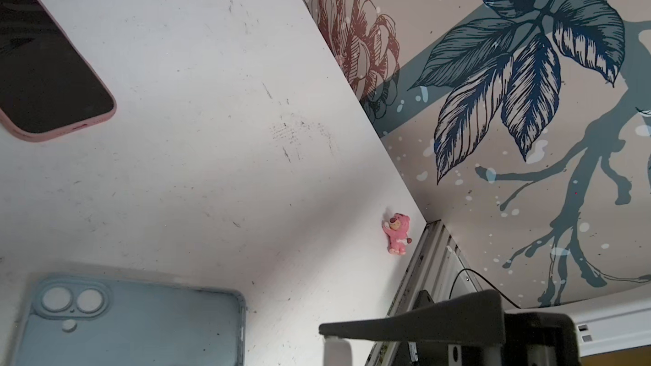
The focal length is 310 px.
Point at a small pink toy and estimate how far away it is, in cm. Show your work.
Location: (397, 227)
Opposite edges: (395, 213), (399, 254)
Span in the image = √((399 − 395)² + (254 − 213)²) = 41 px
Physical span ≈ 6.4 cm
Distance from the camera = focal length × physical span / span in the image = 310 × 6.4 / 41 = 48.4 cm
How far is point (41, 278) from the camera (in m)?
0.202
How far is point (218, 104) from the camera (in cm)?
34.9
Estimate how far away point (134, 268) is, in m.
0.242
